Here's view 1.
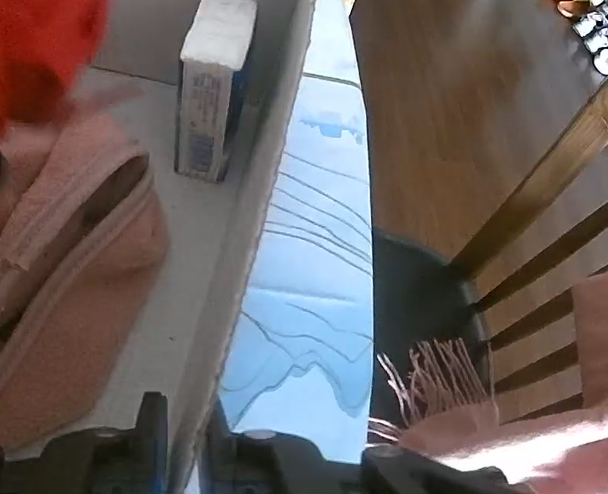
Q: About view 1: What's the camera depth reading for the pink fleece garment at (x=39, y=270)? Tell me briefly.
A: The z-distance from the camera to the pink fleece garment at (x=39, y=270) is 19.4 centimeters.
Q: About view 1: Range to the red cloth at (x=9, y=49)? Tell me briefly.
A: The range from the camera to the red cloth at (x=9, y=49) is 13.2 centimeters.
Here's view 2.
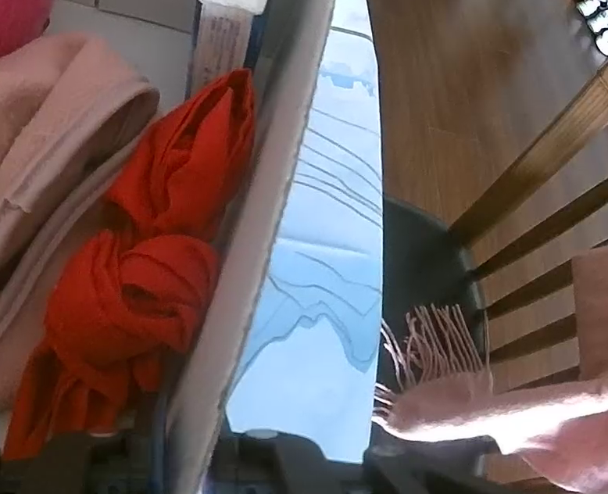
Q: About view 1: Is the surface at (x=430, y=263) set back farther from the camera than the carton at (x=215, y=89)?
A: Yes.
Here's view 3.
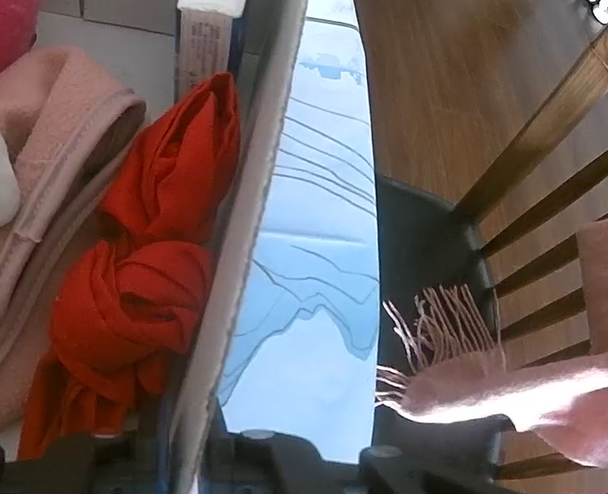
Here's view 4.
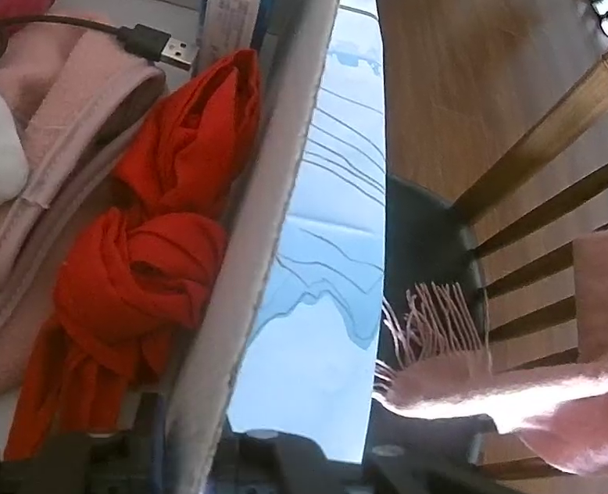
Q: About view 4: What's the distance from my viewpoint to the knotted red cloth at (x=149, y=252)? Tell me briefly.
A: The range from the camera to the knotted red cloth at (x=149, y=252) is 17.5 centimeters.
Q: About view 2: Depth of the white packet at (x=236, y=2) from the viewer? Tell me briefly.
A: From the lens, the white packet at (x=236, y=2) is about 20.9 centimeters away.
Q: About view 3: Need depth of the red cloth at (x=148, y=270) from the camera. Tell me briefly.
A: The distance from the camera to the red cloth at (x=148, y=270) is 18.3 centimeters.
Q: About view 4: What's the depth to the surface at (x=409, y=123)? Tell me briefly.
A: The camera is separated from the surface at (x=409, y=123) by 135.9 centimeters.
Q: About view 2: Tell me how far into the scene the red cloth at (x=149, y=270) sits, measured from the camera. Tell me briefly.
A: The red cloth at (x=149, y=270) is at a depth of 17.5 centimeters.
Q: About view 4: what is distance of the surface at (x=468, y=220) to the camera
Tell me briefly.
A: The estimated depth of the surface at (x=468, y=220) from the camera is 73.3 centimeters.
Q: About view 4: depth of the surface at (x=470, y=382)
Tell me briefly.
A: The estimated depth of the surface at (x=470, y=382) from the camera is 52.2 centimeters.
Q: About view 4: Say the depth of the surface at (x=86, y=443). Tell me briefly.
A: The distance from the camera to the surface at (x=86, y=443) is 8.4 centimeters.
